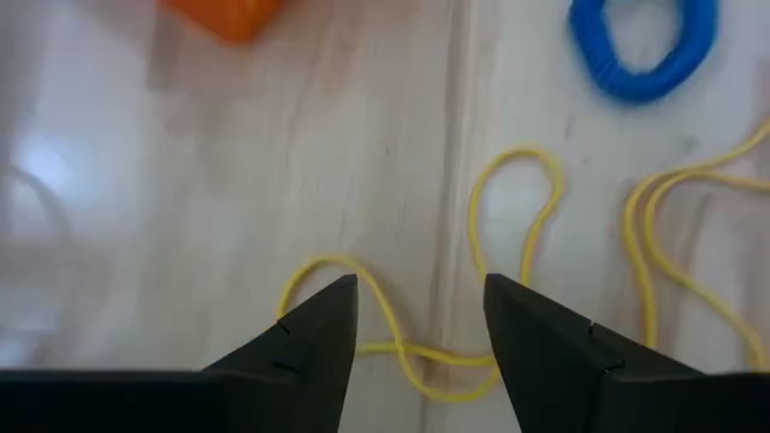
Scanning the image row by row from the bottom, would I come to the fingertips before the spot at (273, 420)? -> No
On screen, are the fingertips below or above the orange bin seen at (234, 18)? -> Below
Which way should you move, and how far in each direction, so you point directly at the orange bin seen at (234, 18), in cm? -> Left by 6.2 centimetres, up by 7.5 centimetres
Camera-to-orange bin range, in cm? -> 12.9 centimetres
